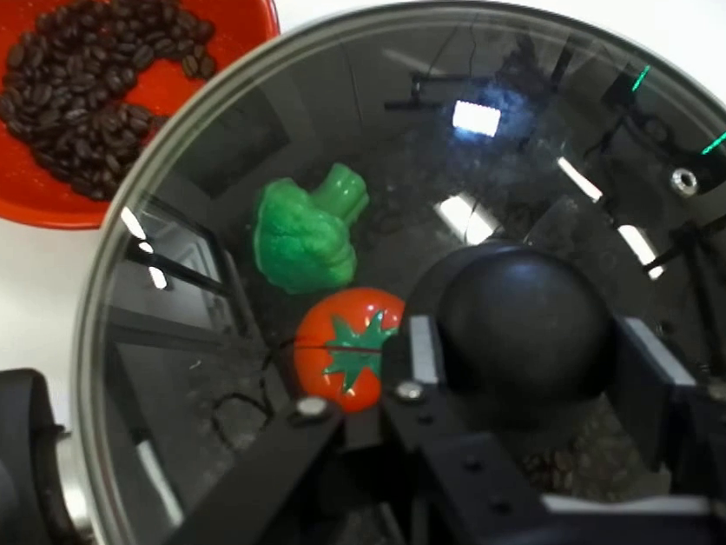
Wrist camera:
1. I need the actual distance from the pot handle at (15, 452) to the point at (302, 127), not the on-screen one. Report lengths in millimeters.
141mm.
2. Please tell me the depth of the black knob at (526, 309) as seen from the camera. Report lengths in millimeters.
156mm.
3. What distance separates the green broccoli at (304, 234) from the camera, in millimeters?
267mm.
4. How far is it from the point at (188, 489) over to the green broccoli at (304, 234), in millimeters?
110mm.
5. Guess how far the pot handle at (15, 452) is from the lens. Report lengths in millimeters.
193mm.
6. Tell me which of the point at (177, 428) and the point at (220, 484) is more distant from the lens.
The point at (177, 428).
